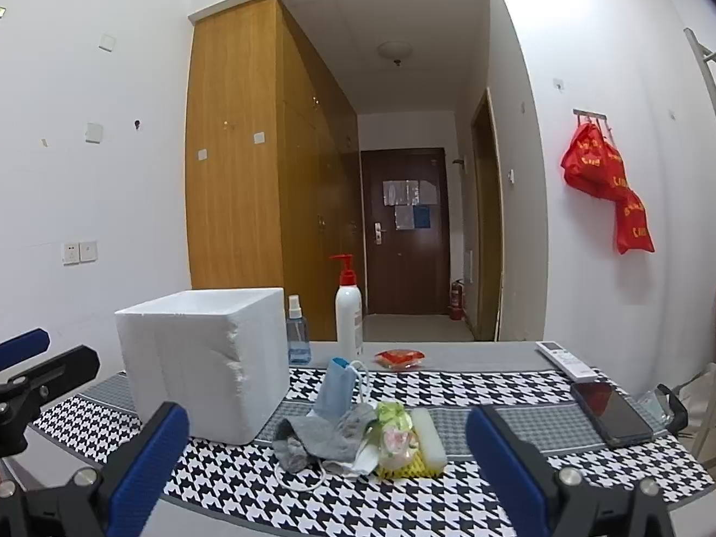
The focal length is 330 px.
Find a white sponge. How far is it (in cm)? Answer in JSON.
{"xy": [427, 440], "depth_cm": 31.7}
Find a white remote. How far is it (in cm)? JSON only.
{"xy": [566, 358], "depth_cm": 48.1}
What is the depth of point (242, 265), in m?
1.729
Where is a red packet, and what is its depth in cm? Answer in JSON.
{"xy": [400, 357], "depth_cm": 56.7}
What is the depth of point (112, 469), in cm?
6.7
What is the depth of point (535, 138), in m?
1.174
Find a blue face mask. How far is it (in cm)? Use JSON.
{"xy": [336, 388], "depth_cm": 39.4}
